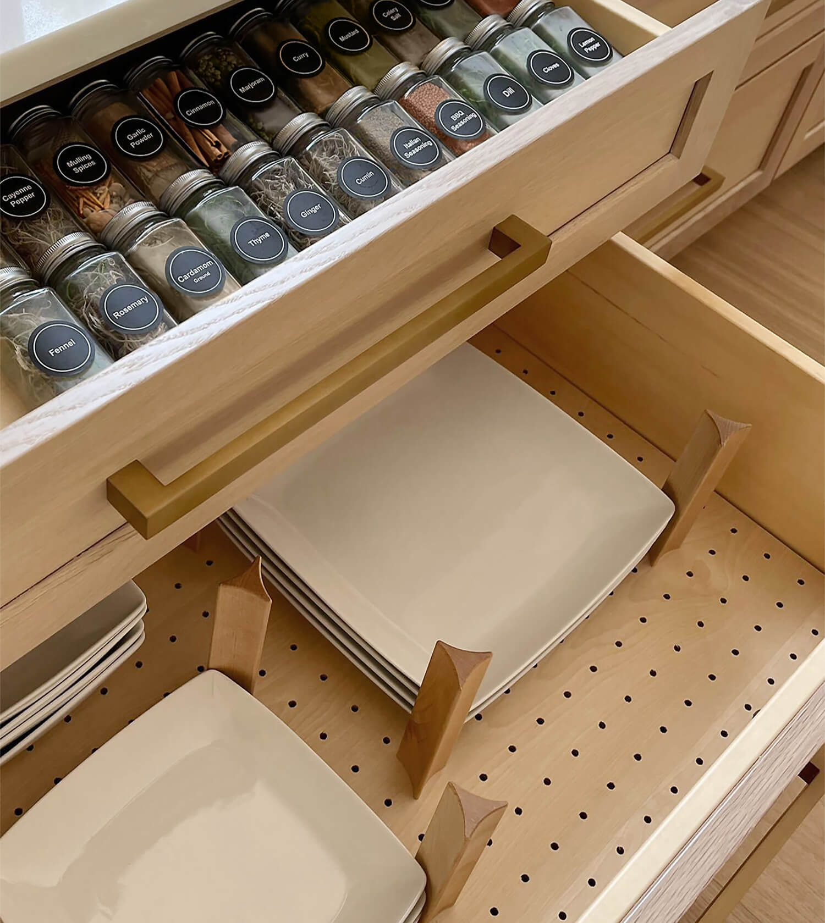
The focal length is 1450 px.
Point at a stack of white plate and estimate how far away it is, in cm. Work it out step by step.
Position in the image: (454, 526)
Opposite edges: (247, 552), (664, 497)
Span in pixels = √((664 - 247)² + (552 - 497)²) = 421 px
Real span ≈ 36.1 cm
Depth = focal length × real span / span in pixels = 1450 × 36.1 / 421 = 124.3 cm
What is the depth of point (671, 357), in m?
1.319
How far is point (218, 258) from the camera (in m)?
0.960
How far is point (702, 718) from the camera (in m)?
1.191
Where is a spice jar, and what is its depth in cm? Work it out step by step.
Position in the image: (72, 166)
Opposite edges: (23, 112), (116, 213)
Span in pixels = √((116 - 23)² + (213 - 112)²) = 137 px
Real span ≈ 9.4 cm
Depth = focal length × real span / span in pixels = 1450 × 9.4 / 137 = 99.5 cm
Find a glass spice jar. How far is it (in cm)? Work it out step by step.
Position in the image: (104, 293)
Opposite edges: (51, 247), (153, 339)
Span in pixels = √((153 - 51)² + (339 - 247)²) = 137 px
Real span ≈ 8.8 cm
Depth = focal length × real span / span in pixels = 1450 × 8.8 / 137 = 93.1 cm
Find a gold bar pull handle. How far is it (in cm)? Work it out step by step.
Position in the image: (328, 392)
Opposite edges: (128, 521), (546, 241)
Span in pixels = √((546 - 128)² + (521 - 241)²) = 503 px
Real span ≈ 31.7 cm
Depth = focal length × real span / span in pixels = 1450 × 31.7 / 503 = 91.4 cm
